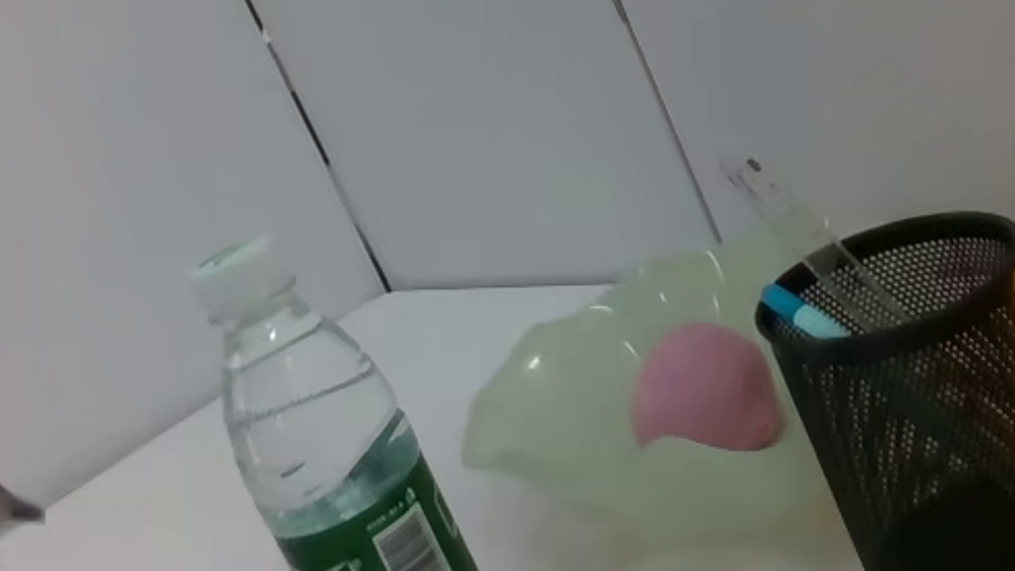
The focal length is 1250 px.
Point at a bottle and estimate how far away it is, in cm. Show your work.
Pixel: (342, 478)
Endpoints: (248, 489), (403, 411)
Size in pixels = √((403 − 248)² + (489 − 411)²) = 174 px
Actual size ≈ 5.9 cm
Depth = focal length × actual size / size in pixels = 1250 × 5.9 / 174 = 42.4 cm
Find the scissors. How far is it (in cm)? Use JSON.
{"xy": [796, 307], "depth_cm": 36.9}
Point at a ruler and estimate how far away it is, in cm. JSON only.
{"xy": [784, 207], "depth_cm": 41.0}
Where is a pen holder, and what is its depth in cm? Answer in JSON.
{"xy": [906, 425], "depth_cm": 36.0}
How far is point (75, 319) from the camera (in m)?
0.91
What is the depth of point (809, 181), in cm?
67.0
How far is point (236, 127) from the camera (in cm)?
99.2
